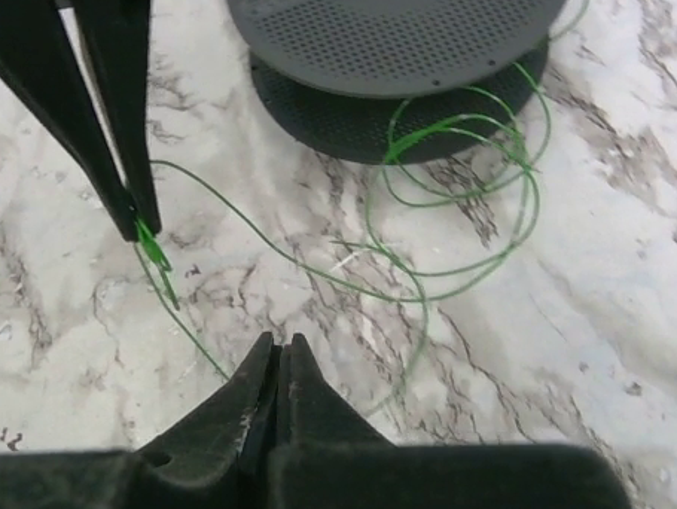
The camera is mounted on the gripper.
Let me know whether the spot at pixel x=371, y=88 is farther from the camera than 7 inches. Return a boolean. True
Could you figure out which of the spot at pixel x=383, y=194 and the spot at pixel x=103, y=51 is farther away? spot at pixel x=383, y=194
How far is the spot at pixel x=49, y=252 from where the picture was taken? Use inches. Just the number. 14.1
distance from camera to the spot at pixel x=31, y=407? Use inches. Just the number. 12.5
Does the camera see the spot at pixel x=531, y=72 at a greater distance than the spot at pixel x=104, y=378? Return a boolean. True
